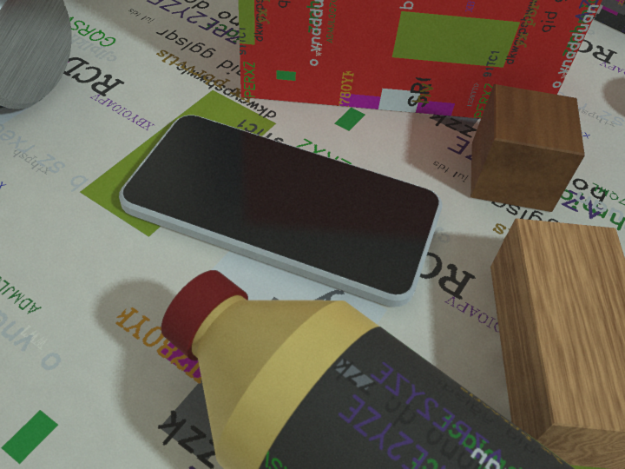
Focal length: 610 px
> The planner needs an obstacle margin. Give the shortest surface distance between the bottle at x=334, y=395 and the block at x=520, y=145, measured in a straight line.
~0.114 meters
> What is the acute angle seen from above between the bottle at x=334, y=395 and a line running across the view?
~40 deg
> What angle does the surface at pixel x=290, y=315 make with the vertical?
~53 deg
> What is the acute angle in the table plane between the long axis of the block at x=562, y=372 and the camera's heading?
~1 deg
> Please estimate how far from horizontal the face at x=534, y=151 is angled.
~89 deg
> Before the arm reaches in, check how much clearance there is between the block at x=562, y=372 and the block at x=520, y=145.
~0.037 meters
